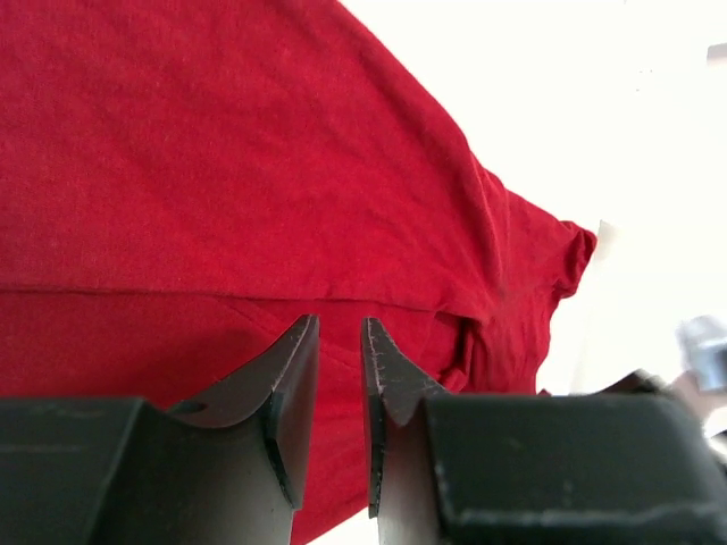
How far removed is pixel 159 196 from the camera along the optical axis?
0.143 metres

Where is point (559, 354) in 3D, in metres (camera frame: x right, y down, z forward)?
(0.299, 0.114, 0.649)

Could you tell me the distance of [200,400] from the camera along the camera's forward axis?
0.079 metres

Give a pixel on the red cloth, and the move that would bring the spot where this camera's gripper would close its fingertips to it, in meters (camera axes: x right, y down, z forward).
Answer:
[205, 170], offset (-0.047, -0.053, 0.005)

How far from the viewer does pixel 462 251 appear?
1.018 ft

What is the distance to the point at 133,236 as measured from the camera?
13.9 centimetres

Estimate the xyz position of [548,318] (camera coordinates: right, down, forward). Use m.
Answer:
(0.215, 0.046, 0.494)

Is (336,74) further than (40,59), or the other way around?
(336,74)

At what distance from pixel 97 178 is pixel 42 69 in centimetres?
2.9

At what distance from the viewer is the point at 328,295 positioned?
21.2cm

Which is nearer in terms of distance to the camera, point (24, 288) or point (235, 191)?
point (24, 288)

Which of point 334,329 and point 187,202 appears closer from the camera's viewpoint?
point 187,202

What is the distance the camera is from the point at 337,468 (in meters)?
0.235

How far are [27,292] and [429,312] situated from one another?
224 millimetres

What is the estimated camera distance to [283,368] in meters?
0.097

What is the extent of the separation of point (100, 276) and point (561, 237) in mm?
435

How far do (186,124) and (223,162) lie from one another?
0.059 feet

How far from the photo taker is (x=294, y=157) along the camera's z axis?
0.605 feet
